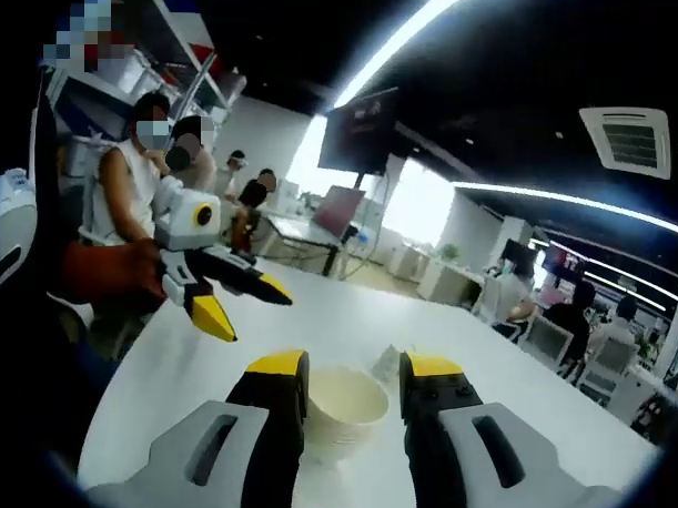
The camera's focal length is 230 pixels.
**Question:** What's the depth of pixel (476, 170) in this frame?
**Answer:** 13.7 feet.

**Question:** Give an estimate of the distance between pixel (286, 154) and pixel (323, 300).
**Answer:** 14.9 feet.

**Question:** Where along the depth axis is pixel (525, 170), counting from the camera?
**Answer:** 9.5 feet.

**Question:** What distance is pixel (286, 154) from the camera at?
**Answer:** 14.8 feet.

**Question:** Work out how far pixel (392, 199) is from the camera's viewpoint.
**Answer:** 17.4 feet.

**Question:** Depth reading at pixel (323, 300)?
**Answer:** 2.2 feet.

